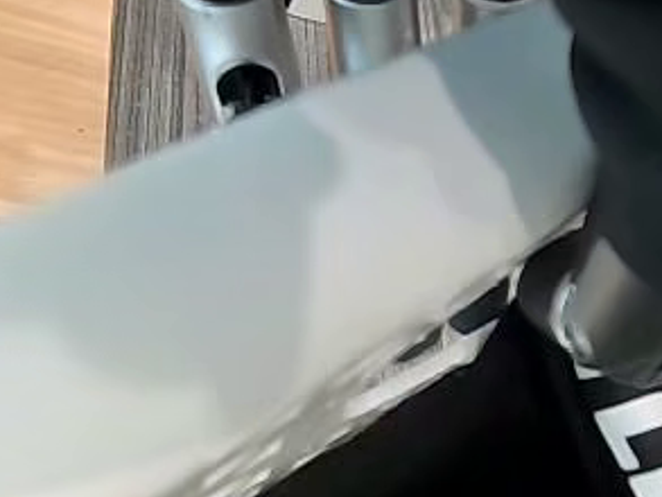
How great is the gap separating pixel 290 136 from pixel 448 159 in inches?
0.68

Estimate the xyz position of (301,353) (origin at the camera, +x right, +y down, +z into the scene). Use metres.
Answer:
(-0.003, 0.011, 0.074)

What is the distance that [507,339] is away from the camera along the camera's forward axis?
172mm

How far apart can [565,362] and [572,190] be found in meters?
0.088

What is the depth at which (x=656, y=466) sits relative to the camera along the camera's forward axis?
147mm

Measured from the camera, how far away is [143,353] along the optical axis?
70 millimetres

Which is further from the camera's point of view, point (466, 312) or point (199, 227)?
point (466, 312)

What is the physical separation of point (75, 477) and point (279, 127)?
0.037 metres

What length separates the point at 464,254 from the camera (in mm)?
78

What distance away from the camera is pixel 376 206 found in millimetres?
75

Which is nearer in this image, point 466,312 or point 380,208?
point 380,208

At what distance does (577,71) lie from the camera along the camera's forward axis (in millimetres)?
66

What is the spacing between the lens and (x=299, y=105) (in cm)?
7.4

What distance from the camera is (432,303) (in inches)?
3.15

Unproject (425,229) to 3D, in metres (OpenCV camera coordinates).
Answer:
(0.010, -0.002, 0.077)

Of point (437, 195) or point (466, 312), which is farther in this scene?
point (466, 312)

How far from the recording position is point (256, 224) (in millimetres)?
73

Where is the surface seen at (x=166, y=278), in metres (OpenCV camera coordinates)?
(-0.015, 0.003, 0.071)

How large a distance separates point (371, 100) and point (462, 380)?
109 millimetres

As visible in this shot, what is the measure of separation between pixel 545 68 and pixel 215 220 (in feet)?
0.135
